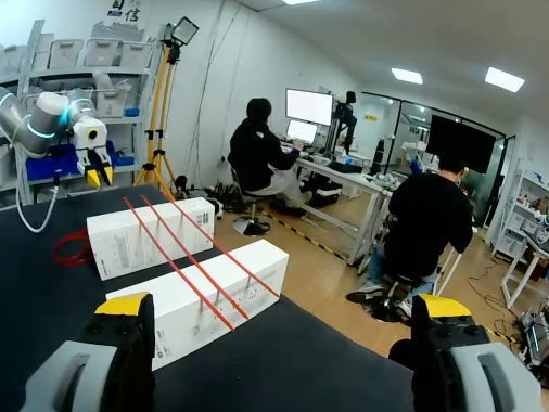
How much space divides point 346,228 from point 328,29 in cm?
288.7

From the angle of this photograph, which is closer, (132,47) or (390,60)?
(132,47)

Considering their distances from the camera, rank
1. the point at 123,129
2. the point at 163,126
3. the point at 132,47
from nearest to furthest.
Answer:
the point at 132,47 → the point at 123,129 → the point at 163,126

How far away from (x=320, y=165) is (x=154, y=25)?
2.312m

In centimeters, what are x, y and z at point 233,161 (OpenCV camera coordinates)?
(-34.2, -37.4, 186.9)

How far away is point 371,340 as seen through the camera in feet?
3.735

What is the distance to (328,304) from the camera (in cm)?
143.2

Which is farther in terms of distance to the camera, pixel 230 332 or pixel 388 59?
pixel 388 59

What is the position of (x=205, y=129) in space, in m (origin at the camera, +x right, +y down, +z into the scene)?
(-0.865, -0.945, 2.650)

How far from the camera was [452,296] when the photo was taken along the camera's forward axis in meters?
1.545

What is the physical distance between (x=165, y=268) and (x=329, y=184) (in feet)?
10.334

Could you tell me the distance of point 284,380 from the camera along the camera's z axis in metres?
0.254

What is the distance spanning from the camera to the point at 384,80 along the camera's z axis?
4364 millimetres

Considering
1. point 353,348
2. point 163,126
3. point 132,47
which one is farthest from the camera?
point 163,126

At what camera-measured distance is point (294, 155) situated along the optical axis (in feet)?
6.416

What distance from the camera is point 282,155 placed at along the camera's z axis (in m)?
1.873

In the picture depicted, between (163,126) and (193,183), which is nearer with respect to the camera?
(163,126)

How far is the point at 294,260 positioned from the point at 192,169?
1731mm

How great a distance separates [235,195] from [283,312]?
256.6 cm

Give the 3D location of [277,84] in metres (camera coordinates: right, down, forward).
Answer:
(0.028, -1.905, 3.220)

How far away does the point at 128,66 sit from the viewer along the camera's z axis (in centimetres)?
131.3

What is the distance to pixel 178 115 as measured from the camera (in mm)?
2300

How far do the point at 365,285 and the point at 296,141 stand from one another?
5.364 ft
